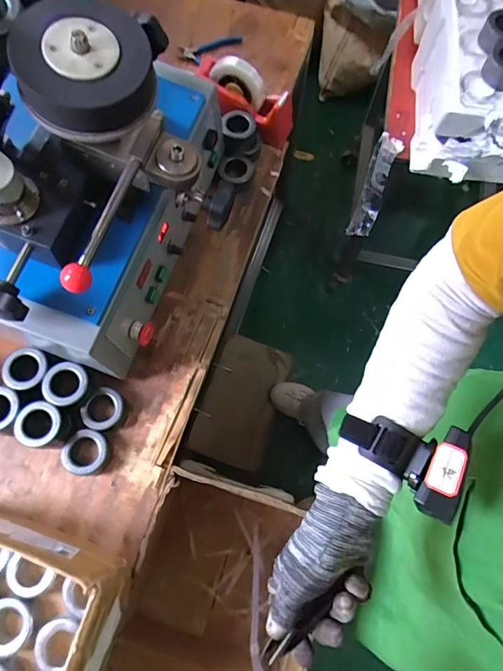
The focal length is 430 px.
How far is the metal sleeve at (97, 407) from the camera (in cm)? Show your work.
Edge pixels: (79, 410), (125, 410)
Real span: about 7.5 cm
Apparent span = 125 - 79 = 46 px
Distance = focal length * real span / apparent span = 430 * 7.5 / 46 = 70.1 cm
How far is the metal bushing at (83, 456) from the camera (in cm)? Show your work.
Edge pixels: (61, 452), (110, 452)
Real span: about 7.9 cm
Apparent span = 110 - 61 = 49 px
Distance = focal length * real span / apparent span = 430 * 7.9 / 49 = 69.3 cm
